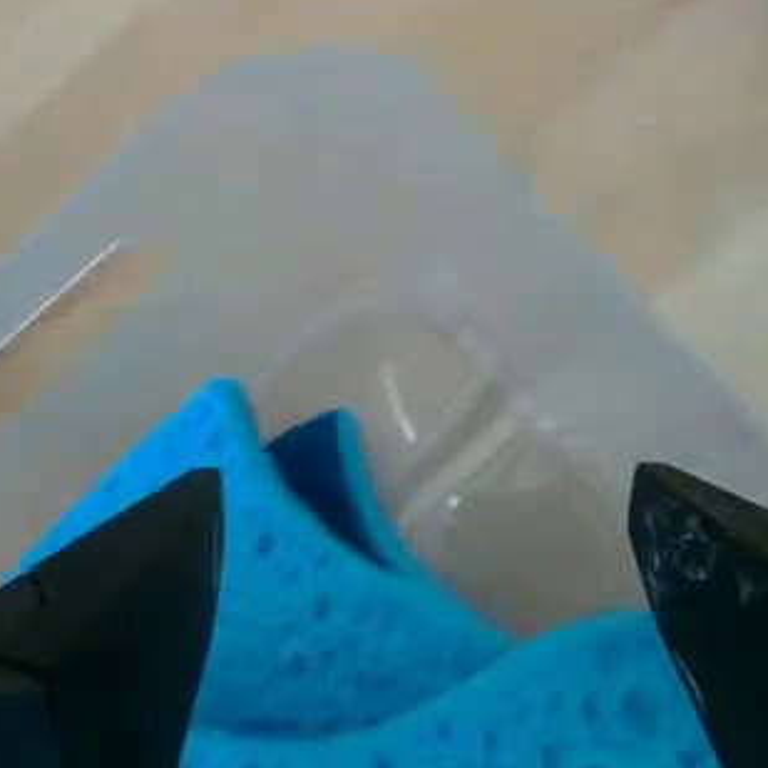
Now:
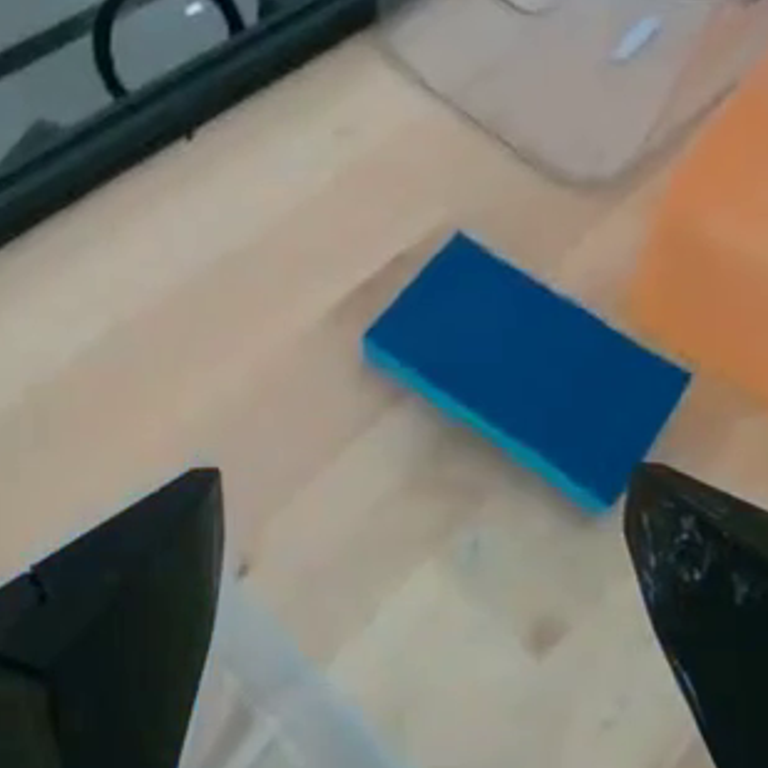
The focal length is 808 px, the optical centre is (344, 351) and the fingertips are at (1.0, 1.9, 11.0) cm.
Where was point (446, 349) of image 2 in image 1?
out of view
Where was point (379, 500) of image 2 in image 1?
[733, 86]
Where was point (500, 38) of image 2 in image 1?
out of view
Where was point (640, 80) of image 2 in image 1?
out of view
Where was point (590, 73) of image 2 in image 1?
out of view
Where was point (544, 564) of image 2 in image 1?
out of view
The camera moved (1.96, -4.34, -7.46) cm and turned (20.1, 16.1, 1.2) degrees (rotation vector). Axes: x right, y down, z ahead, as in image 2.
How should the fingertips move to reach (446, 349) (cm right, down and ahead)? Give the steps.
Match in image 1: out of view, so can't triangulate
Depth ~ 29.2 cm
Right of the camera = (x - centre x) * depth / focal length = (446 - 344) * 29.2 / 808 = 3.7 cm
Down from the camera = (y - centre y) * depth / focal length = (349 - 351) * 29.2 / 808 = -0.1 cm
From the fingertips = (right, down, depth) - fingertips = (3.7, -0.1, 29.2) - (1.0, 1.9, 11.0) = (2.7, -2.0, 18.2) cm
Is that point where the fingertips would close? no
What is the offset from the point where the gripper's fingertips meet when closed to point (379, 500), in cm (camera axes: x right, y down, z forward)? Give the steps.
Match in image 1: (733, 86)
Lens distortion: small
With the camera's turn undone = (733, 86) rotated by (-20.1, -16.1, -1.2) degrees = (466, 385)
Parallax in y = 385 - 500 = -115 px
Pixels from centre = 385 - 351 = 34 px
Depth = (focal length * move down - pixels from centre * move ahead) / parallax = (808 * (-4.34) - 34 * (-7.46)) / (-115) = (-3506.72 - (-253.64)) / (-115) = -3253.08 / (-115) = 28.3 cm
Right of the camera = (x - centre x) * depth / focal length = (379 - 344) * 28.3 / 808 = 1.2 cm
Down from the camera = (y - centre y) * depth / focal length = (500 - 351) * 28.3 / 808 = 5.2 cm
From the fingertips = (right, down, depth) - fingertips = (1.2, 5.2, 28.3) - (1.0, 1.9, 11.0) = (0.2, 3.3, 17.3) cm
Is that point where the fingertips would close? no
